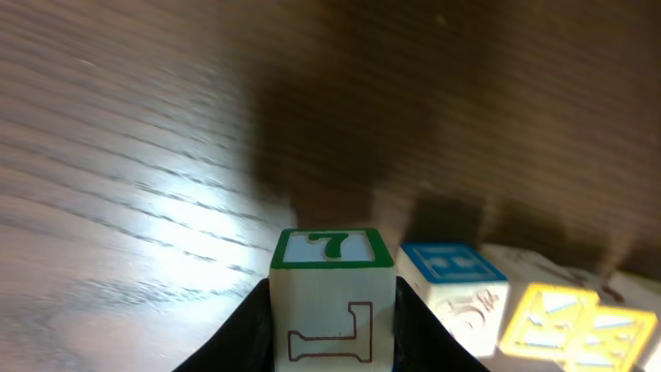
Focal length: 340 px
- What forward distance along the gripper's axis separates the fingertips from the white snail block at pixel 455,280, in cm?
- 1.6 cm
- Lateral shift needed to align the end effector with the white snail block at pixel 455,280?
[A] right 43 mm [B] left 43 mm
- A
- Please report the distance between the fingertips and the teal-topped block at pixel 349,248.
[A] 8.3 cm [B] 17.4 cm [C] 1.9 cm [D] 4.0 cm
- C
